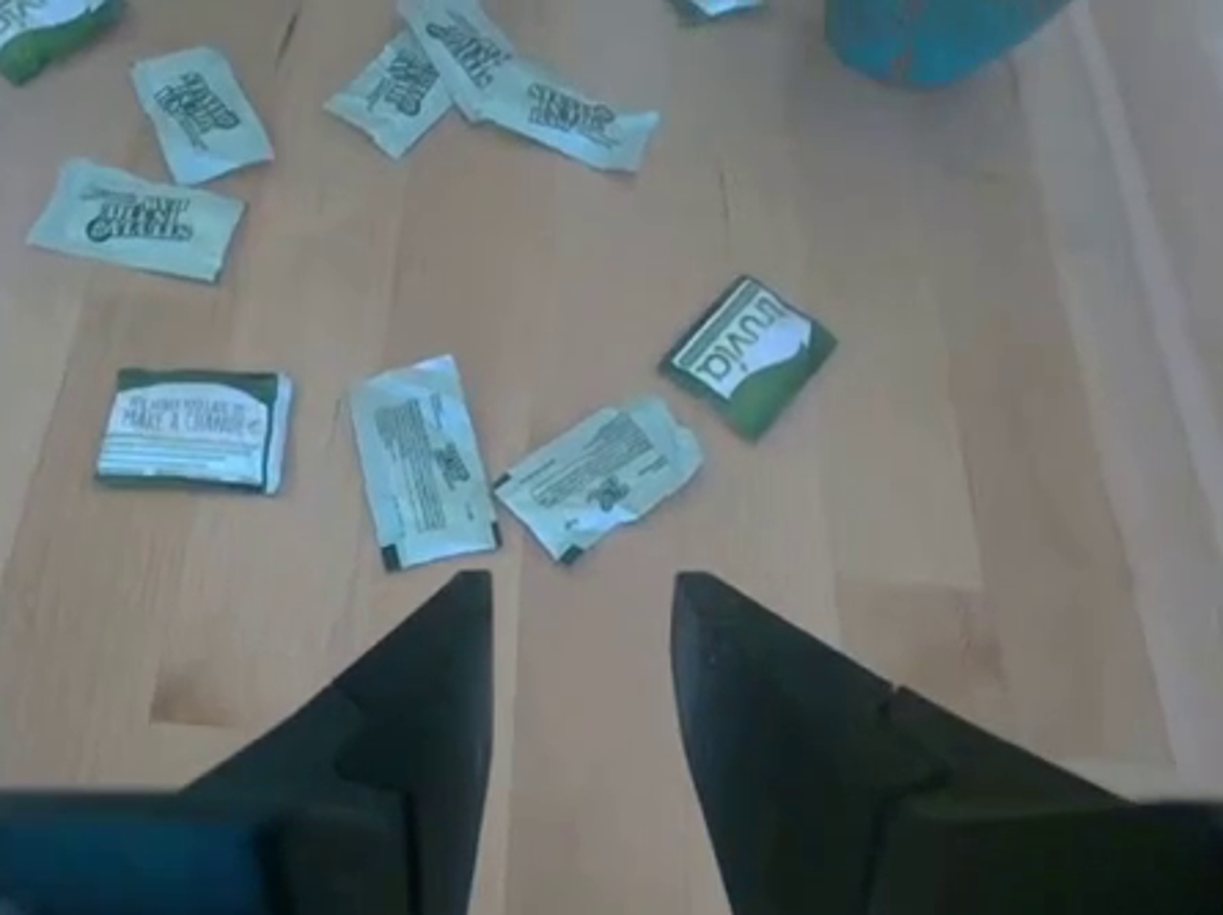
More than 80 mm wide: is that true of the green packet at <754, 350>? Format: JSON -> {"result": false}
What depth does the camera see the green packet at <754, 350> at in mm? Format: JSON -> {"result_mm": 293}
